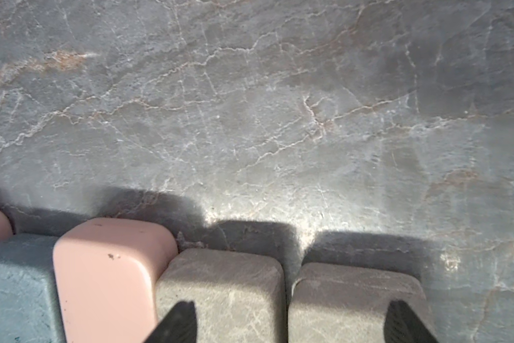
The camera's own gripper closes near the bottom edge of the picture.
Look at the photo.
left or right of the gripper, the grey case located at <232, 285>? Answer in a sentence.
To reach the grey case located at <232, 285>, the hand has to go left.
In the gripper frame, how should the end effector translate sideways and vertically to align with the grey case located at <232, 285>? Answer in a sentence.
Aligning the claw with the grey case located at <232, 285> in the gripper frame takes 1 in to the left and 2 in down.
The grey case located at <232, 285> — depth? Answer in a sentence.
The photo places the grey case located at <232, 285> at a depth of 7 in.
